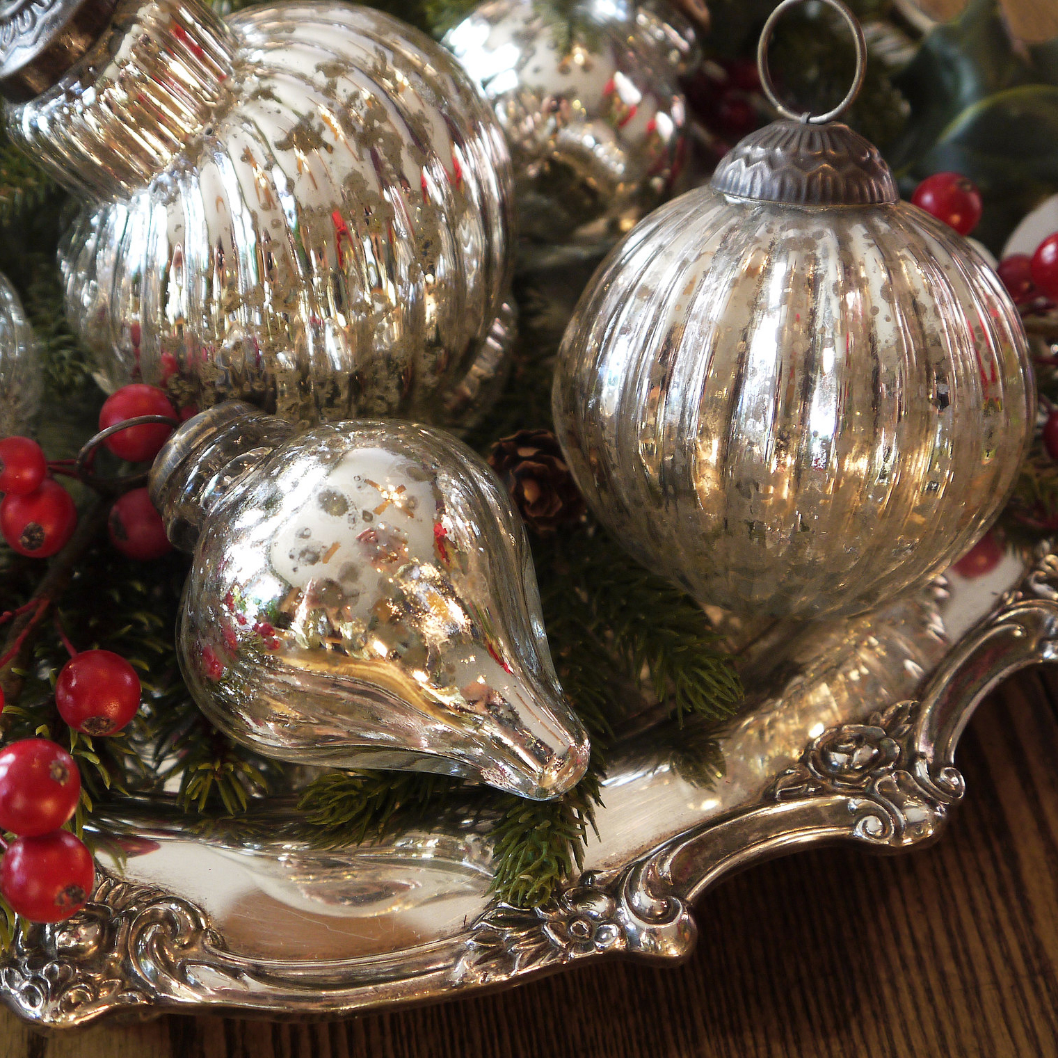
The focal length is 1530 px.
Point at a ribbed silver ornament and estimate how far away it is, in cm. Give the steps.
Location: (796, 384)
Opposite edges: (771, 130), (816, 613)
Size in the image = sqrt((816 - 771)^2 + (613 - 130)^2) = 485 px
Actual size: about 7.2 cm
Distance from the camera = focal length * actual size / size in the image = 1530 * 7.2 / 485 = 22.7 cm
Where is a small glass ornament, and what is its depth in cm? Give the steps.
Location: (363, 601)
Opposite edges: (170, 439), (579, 779)
Size in the image = sqrt((579 - 170)^2 + (779 - 439)^2) = 532 px
Actual size: about 7.4 cm
Distance from the camera = focal length * actual size / size in the image = 1530 * 7.4 / 532 = 21.3 cm
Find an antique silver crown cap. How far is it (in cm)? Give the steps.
Location: (806, 167)
Opposite edges: (720, 163), (891, 174)
Size in the image = sqrt((891 - 720)^2 + (174 - 163)^2) = 171 px
Actual size: about 2.6 cm
Distance from the camera = focal length * actual size / size in the image = 1530 * 2.6 / 171 = 23.3 cm
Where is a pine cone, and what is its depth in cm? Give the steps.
Location: (538, 479)
Opposite edges: (511, 435), (564, 524)
Size in the image = sqrt((564 - 511)^2 + (524 - 435)^2) = 104 px
Actual size: about 1.8 cm
Distance from the camera = focal length * actual size / size in the image = 1530 * 1.8 / 104 = 26.5 cm
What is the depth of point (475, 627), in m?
0.212
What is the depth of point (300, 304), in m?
0.239
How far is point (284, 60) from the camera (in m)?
0.243
